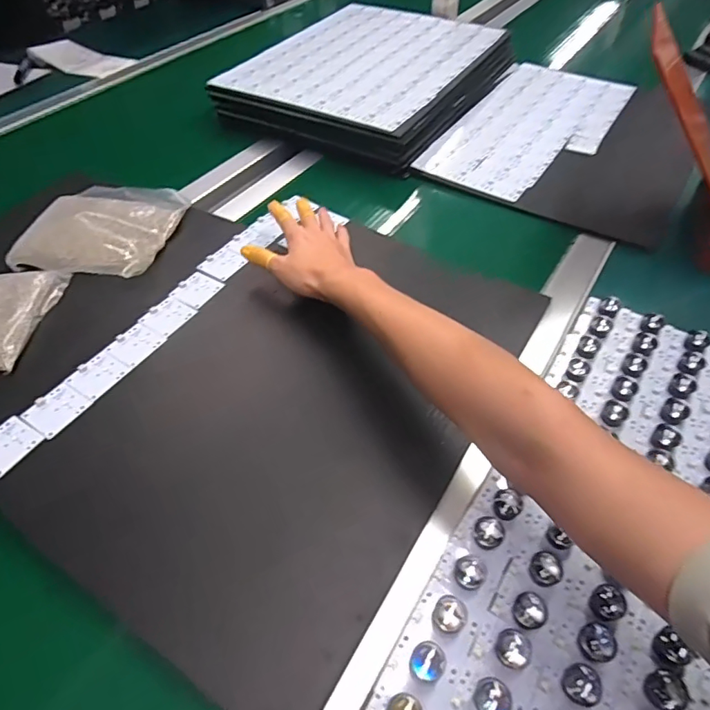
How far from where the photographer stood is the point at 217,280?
570 mm

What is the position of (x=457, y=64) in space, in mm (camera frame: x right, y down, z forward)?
(175, -496, 830)

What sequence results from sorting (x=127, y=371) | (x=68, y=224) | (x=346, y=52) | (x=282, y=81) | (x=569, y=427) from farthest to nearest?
(x=346, y=52), (x=282, y=81), (x=68, y=224), (x=127, y=371), (x=569, y=427)

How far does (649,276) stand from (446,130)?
405 mm

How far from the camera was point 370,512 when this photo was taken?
47.5 centimetres

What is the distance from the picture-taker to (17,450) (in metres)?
0.428

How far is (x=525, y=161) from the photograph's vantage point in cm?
74.5

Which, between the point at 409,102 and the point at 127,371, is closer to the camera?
the point at 127,371

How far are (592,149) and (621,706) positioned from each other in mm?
737

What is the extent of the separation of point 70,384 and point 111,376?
0.037 meters

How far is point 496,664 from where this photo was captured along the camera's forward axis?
1.075 feet

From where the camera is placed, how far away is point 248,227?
0.631m

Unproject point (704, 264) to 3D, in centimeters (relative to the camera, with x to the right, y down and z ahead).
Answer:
(42.3, -11.0, 58.9)

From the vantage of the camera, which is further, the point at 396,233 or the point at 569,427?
the point at 396,233

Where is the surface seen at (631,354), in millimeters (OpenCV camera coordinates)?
(276, 0, 485)

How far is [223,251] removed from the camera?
23.71 inches

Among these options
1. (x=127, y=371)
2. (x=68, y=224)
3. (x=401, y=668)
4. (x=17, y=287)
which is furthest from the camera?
(x=68, y=224)

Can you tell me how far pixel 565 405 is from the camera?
30.7cm

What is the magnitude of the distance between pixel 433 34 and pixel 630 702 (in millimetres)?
1049

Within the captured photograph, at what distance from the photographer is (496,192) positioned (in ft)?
2.278

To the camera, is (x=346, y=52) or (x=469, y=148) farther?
(x=346, y=52)

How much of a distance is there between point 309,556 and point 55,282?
42.6 centimetres

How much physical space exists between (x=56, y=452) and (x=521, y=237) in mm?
577
